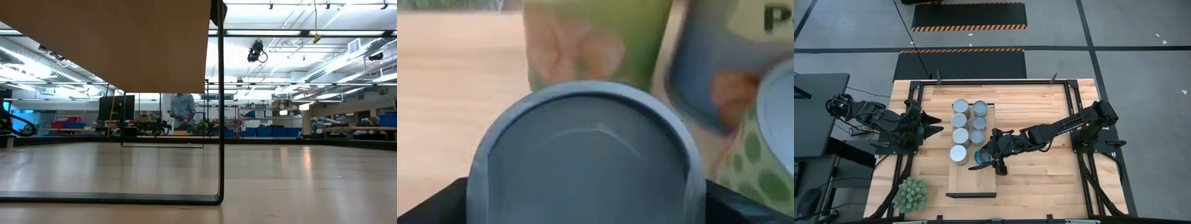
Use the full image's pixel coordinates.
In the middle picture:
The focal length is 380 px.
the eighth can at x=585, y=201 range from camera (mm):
97
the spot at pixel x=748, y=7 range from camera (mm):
140
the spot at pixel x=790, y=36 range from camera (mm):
142
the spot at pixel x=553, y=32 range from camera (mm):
150
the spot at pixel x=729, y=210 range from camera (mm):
87
